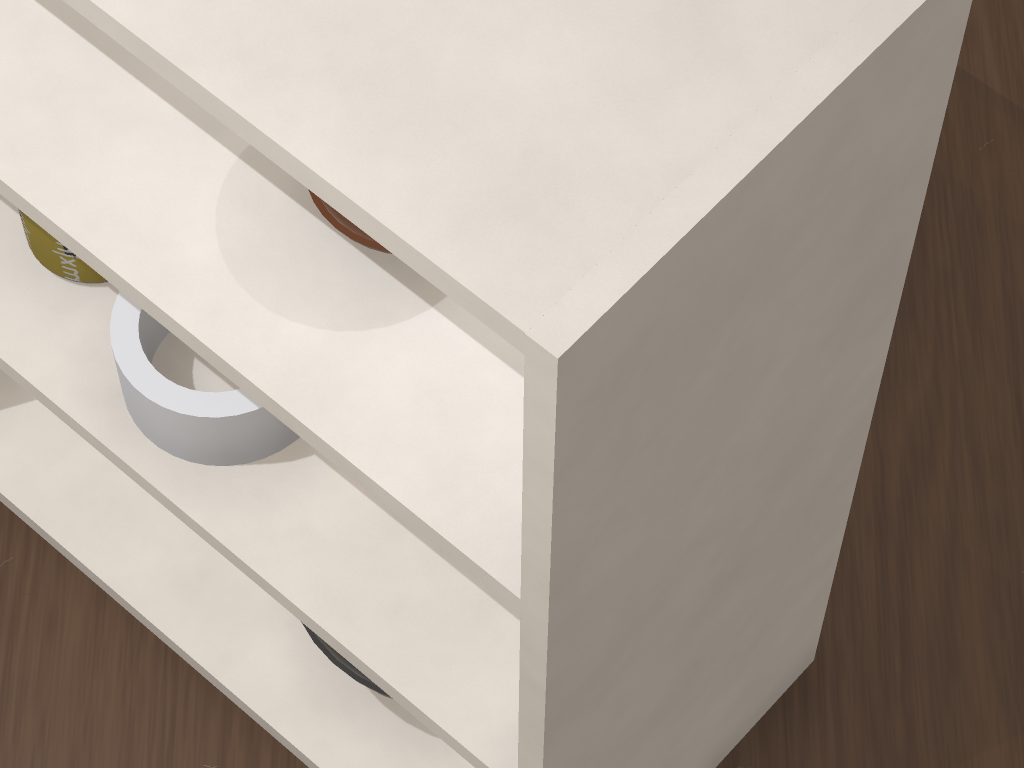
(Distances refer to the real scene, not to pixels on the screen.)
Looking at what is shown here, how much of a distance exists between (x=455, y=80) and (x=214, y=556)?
63.2cm

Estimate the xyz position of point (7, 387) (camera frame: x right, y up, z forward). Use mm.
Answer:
(-290, -2, 1583)

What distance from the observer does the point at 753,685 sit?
1432 millimetres

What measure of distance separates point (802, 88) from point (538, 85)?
9.1 cm

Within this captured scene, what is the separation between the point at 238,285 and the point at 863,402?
0.973 feet

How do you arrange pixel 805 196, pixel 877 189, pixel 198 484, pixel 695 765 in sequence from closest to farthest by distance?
pixel 805 196 → pixel 877 189 → pixel 198 484 → pixel 695 765

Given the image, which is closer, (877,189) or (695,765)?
(877,189)

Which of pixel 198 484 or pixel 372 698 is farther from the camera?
pixel 372 698

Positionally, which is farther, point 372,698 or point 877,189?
point 372,698

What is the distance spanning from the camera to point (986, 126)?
1695 millimetres

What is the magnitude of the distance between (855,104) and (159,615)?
2.173ft

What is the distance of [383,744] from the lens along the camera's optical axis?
1.474 m

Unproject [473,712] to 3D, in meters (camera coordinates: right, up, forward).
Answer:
(-0.018, -0.151, 1.266)

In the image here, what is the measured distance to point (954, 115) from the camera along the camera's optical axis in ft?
5.575

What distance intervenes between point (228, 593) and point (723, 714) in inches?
11.37

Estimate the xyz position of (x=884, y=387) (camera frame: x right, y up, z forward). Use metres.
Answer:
(0.217, -0.002, 1.602)

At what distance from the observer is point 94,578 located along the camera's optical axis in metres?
1.532

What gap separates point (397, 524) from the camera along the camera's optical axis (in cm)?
131.4

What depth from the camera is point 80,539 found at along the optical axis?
1.535 m

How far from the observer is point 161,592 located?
1.519 m

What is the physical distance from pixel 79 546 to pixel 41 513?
0.101 ft

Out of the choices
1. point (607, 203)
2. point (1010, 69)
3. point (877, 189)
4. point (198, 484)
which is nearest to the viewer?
point (607, 203)

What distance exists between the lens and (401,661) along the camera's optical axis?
1279mm
